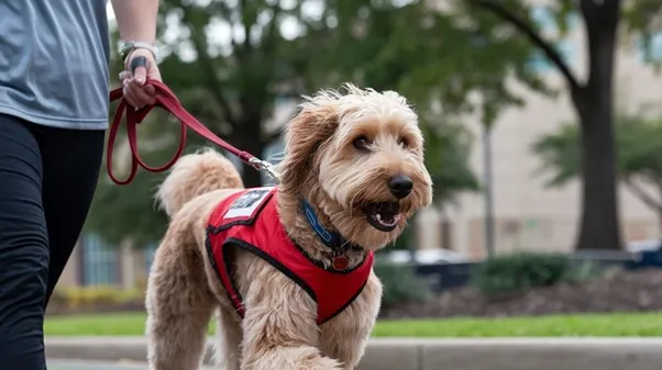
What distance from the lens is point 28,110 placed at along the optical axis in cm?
321

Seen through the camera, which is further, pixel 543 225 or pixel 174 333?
pixel 543 225

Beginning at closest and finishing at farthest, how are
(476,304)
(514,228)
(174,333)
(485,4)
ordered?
(174,333), (476,304), (485,4), (514,228)

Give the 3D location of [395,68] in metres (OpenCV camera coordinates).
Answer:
(1.30, -2.36, 21.25)

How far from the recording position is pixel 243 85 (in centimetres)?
2516

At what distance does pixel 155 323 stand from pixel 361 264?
1.40 meters

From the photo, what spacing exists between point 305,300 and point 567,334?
14.2 feet

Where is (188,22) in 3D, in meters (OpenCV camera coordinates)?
(-3.32, -3.79, 24.44)

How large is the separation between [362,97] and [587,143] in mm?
16137

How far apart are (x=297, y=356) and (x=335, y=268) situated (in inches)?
18.7

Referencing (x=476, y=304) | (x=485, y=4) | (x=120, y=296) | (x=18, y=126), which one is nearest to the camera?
(x=18, y=126)

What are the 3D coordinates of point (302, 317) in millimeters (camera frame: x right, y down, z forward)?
(-113, 537, 4230)

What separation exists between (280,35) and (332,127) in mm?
21751

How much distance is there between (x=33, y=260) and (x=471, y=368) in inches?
184

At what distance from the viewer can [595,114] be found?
19.5m

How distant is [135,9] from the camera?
3975mm

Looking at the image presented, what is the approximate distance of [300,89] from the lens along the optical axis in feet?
85.0

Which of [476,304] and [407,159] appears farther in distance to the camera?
[476,304]

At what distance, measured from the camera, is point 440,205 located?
35.7 meters

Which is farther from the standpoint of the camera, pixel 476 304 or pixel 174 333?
pixel 476 304

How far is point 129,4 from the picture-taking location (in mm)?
3963

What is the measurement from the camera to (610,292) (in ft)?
43.8

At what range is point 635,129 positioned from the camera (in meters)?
45.8
